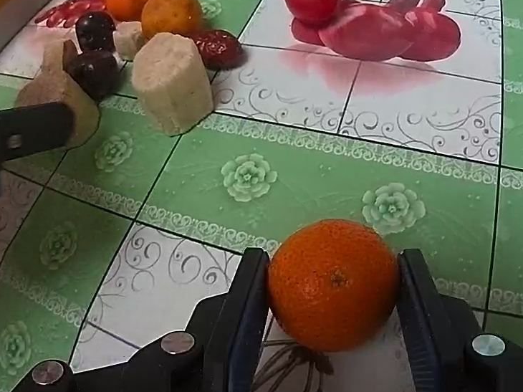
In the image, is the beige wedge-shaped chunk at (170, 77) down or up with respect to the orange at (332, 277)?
up
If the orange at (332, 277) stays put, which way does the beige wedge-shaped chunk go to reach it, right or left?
right
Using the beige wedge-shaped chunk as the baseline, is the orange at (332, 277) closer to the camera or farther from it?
closer
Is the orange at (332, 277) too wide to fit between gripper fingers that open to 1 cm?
Yes.
